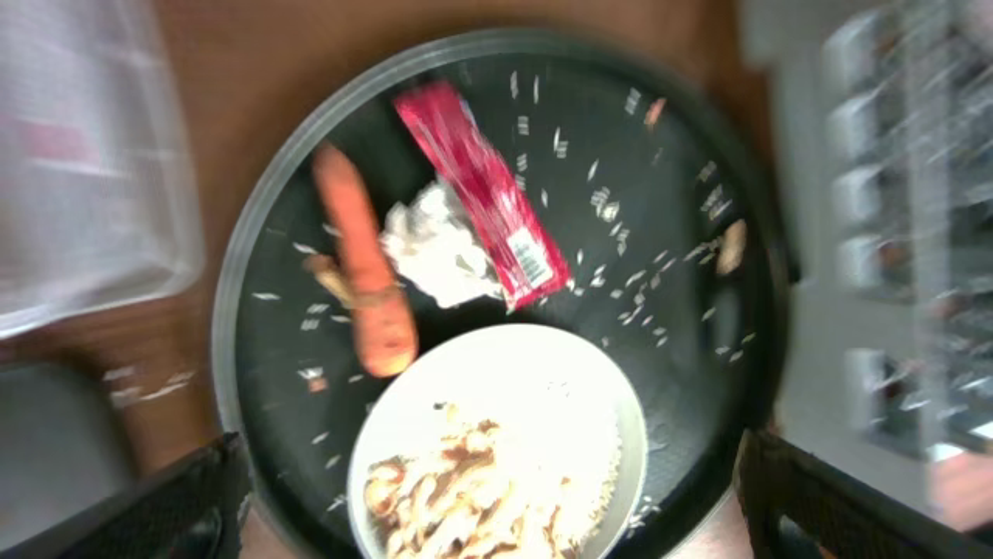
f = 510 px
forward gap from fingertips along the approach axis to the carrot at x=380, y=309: 16 cm
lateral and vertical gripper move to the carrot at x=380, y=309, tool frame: 6 cm left, then 6 cm down
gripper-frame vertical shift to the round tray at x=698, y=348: 13 cm down
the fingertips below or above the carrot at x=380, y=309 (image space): Below
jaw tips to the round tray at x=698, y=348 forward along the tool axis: 23 cm
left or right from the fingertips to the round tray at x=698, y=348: Right
